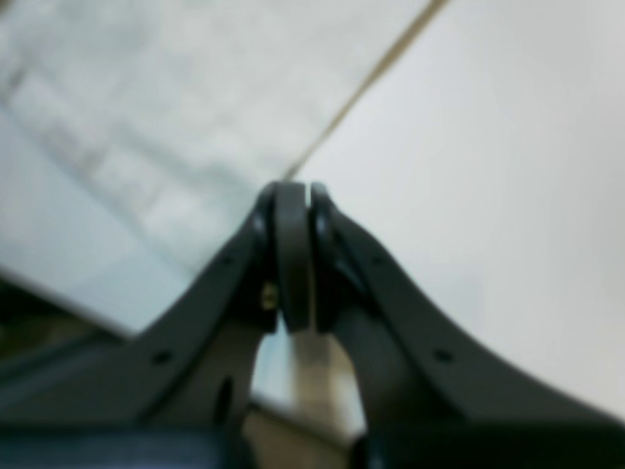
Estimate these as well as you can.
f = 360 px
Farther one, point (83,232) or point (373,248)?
point (83,232)
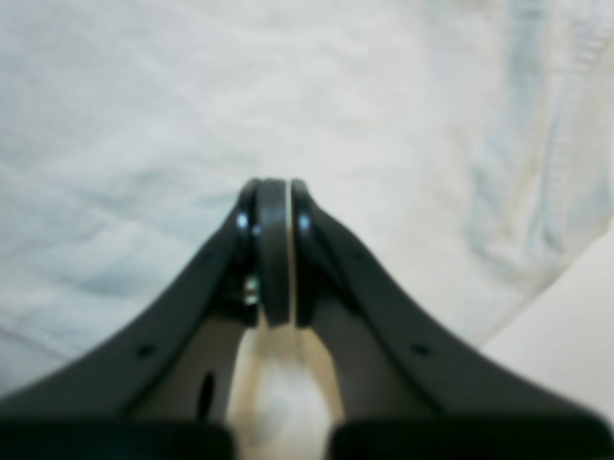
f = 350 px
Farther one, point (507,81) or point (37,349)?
point (507,81)
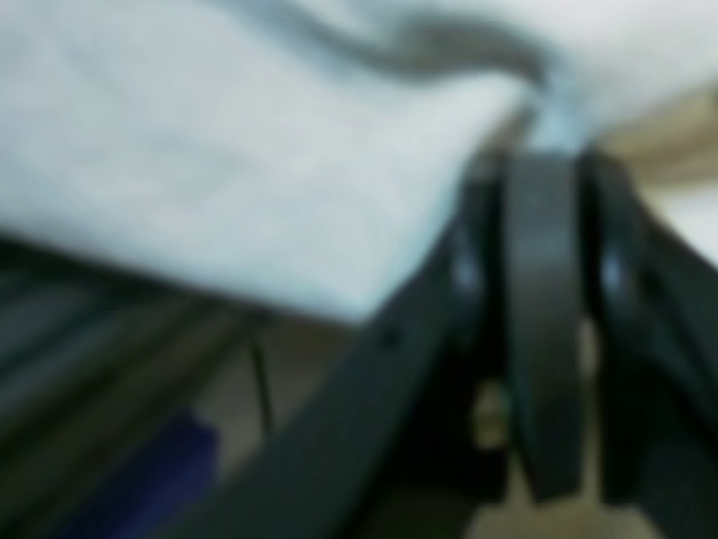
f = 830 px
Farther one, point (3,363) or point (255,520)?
point (3,363)
